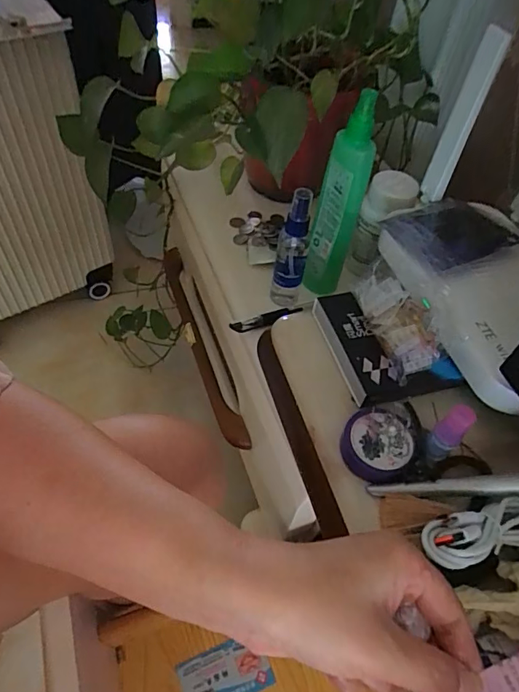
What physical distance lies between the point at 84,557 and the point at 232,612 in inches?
3.35

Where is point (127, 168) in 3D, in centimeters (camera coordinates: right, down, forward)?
(-18.4, -24.7, 65.1)

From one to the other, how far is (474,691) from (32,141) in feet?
2.807

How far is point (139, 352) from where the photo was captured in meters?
0.920

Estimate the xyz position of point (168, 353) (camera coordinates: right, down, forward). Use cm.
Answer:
(-17.9, 1.5, 90.6)

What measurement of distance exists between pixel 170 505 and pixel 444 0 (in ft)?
2.304

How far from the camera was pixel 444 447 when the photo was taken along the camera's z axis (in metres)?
0.316

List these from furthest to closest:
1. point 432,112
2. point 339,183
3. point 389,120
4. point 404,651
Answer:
point 389,120, point 432,112, point 339,183, point 404,651

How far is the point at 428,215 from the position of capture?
43.4cm

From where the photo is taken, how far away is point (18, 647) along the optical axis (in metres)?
0.614

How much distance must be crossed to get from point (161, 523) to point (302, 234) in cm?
32.0

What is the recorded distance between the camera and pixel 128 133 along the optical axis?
21.00 inches

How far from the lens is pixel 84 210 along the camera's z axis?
2.833ft

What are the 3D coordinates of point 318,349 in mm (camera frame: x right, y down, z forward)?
(49, 3, 386)

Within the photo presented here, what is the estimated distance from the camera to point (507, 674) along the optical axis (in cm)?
21.5

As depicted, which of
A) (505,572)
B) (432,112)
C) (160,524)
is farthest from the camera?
(432,112)

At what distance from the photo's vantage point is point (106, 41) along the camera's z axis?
0.597 m

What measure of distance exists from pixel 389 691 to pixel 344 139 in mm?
417

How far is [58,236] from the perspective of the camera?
0.874 metres

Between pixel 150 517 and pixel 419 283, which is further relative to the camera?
pixel 419 283

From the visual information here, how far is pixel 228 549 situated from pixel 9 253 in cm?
82.4

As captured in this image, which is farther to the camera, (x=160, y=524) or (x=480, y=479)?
(x=480, y=479)
